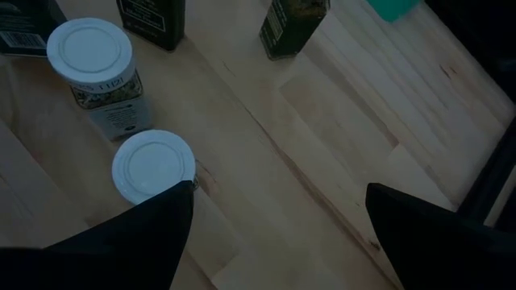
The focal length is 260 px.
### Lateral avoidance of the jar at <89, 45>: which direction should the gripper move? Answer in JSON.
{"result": "right"}

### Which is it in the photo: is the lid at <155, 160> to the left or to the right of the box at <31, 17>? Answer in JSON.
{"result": "right"}

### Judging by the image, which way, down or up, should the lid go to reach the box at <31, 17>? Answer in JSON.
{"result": "up"}

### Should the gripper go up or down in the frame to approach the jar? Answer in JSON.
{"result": "up"}

